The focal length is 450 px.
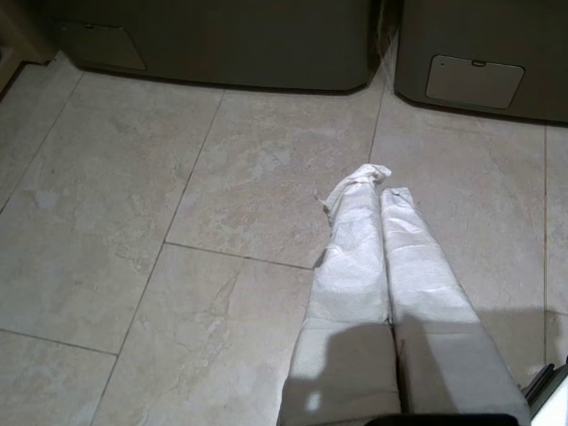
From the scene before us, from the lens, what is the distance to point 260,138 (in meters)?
0.971

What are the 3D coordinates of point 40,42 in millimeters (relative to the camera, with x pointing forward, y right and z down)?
(1099, -555, -392)

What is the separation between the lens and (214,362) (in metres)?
0.763

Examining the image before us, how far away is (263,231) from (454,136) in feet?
1.445

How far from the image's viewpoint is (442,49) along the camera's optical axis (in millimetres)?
784

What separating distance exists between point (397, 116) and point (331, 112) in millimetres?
144

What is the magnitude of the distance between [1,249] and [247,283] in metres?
0.496

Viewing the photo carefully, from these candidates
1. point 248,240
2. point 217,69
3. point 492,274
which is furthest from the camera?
point 217,69

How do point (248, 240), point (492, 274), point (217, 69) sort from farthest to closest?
point (217, 69) → point (248, 240) → point (492, 274)

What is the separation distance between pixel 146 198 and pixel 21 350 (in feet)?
1.122

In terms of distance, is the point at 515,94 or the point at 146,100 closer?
the point at 515,94

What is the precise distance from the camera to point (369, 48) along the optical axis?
90.9 centimetres

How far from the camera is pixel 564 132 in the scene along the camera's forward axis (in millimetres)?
865

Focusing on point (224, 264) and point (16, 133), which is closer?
point (224, 264)

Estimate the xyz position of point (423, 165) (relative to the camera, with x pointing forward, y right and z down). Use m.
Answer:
(0.879, 0.282, -0.095)

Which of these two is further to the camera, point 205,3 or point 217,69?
point 217,69

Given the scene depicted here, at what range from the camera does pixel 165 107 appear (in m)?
1.049

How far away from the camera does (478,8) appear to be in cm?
69.1

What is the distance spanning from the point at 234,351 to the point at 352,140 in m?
0.480

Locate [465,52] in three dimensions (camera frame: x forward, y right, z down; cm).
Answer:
(77.3, 32.6, -29.0)

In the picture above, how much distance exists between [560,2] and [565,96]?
21.6cm

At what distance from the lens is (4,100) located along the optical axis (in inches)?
43.94

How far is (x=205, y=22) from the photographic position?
2.854ft
